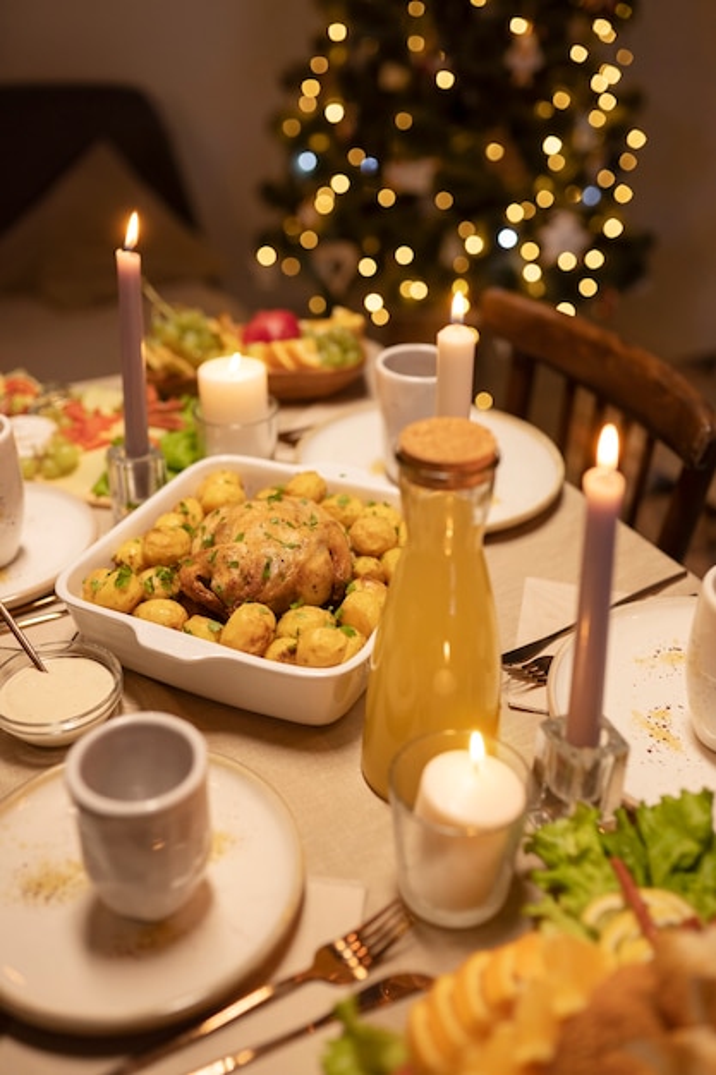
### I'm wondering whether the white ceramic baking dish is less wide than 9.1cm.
no

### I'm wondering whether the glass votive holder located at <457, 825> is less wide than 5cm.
no

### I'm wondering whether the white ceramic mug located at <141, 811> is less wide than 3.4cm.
no

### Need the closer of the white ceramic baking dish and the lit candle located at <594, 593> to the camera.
the lit candle

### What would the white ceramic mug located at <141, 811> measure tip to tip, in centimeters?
11.7cm

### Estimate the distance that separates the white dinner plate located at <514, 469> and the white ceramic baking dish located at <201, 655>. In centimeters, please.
47.4cm

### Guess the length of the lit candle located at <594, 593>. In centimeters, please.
17.9cm

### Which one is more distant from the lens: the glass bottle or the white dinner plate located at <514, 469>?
the white dinner plate

